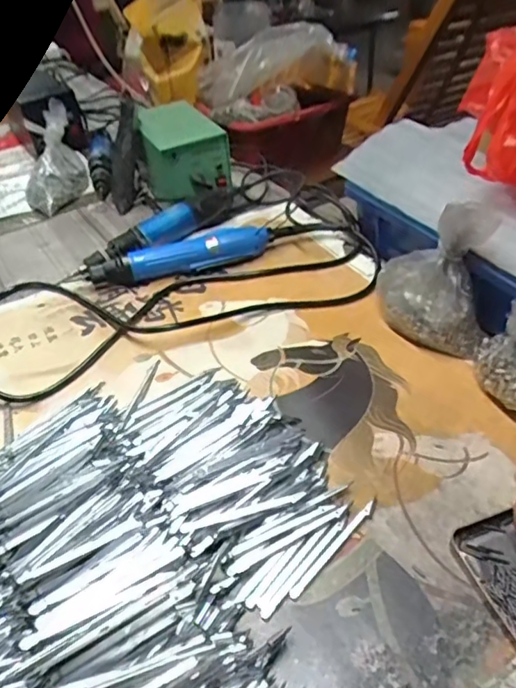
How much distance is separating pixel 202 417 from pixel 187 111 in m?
0.560

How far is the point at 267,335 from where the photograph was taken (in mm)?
554

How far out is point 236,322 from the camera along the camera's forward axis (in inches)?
22.47

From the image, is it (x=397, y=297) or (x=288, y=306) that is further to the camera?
(x=288, y=306)

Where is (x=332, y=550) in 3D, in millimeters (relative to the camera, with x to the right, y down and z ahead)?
(51, 141, 377)

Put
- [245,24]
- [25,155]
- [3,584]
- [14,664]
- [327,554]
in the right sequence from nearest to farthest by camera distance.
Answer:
[14,664]
[3,584]
[327,554]
[25,155]
[245,24]

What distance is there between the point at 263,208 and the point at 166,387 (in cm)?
36.7

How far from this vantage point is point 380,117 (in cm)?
166.9

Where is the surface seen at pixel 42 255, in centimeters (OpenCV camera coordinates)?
(-28.6, -11.8, 73.1)

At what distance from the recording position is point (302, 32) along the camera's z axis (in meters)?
1.094

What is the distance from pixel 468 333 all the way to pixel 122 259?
1.263 feet

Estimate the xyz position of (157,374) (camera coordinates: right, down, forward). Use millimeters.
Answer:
(-96, 30, 526)

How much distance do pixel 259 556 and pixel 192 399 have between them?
15.6cm

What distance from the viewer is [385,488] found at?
40.9 cm

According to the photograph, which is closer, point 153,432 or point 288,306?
point 153,432

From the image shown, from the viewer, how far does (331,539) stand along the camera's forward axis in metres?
0.382

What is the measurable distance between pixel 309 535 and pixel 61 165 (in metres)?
0.718

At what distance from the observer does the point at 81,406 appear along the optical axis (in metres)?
0.486

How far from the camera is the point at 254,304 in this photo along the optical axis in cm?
60.5

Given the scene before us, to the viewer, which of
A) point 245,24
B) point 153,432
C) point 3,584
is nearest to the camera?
point 3,584

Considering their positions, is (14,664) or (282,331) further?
(282,331)

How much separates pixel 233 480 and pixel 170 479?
0.159ft

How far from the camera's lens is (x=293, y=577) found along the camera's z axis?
1.189 feet
